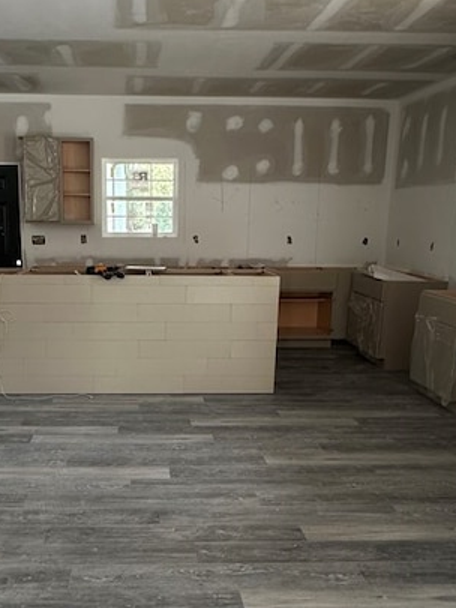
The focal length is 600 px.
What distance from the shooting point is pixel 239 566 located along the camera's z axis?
2.51 meters

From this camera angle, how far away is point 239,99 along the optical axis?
275 inches

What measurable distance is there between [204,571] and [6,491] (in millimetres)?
1273

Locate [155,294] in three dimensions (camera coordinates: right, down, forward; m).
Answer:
(-0.61, -0.05, 4.89)

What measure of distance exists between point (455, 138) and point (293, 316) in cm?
250

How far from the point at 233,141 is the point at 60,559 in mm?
5510

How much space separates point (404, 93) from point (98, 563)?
6106 millimetres

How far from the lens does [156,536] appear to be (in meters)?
2.70

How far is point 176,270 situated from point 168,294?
0.44 meters

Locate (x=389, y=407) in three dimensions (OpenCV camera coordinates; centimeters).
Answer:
(128, 86, 494)

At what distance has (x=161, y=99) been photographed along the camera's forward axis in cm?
688

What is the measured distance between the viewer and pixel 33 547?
2553 millimetres

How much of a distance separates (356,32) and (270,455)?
315 centimetres

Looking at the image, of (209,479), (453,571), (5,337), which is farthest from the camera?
(5,337)

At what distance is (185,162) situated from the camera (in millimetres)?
7009

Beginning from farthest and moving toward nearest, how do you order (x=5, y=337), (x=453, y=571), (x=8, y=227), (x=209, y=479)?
(x=8, y=227)
(x=5, y=337)
(x=209, y=479)
(x=453, y=571)

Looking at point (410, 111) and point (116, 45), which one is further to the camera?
point (410, 111)

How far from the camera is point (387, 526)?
2.95 metres

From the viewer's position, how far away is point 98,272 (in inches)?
188

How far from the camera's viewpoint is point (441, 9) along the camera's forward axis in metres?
4.27

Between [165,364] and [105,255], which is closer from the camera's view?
[165,364]

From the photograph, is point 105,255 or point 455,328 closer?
point 455,328

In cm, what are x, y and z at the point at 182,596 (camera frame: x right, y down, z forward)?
(-18, 117, 227)
